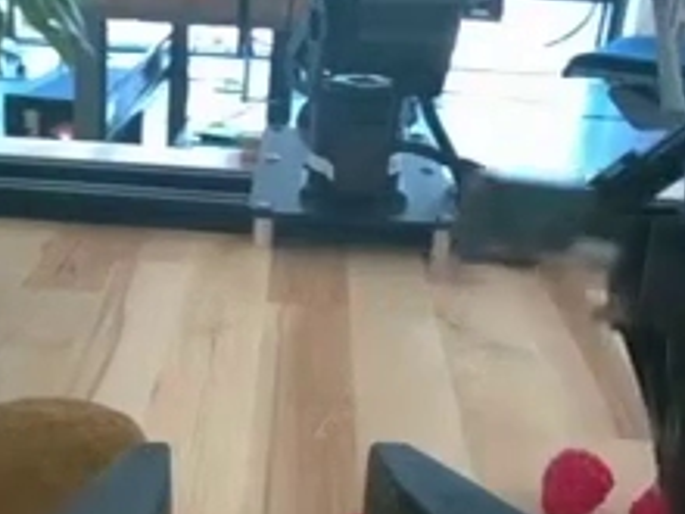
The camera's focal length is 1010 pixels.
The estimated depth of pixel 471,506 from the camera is 9 centimeters.
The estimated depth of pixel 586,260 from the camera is 29 centimeters.
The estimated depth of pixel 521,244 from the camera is 28 centimeters.
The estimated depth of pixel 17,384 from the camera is 42 centimeters.
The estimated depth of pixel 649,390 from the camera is 32 centimeters.
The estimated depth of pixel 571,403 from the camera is 46 centimeters.
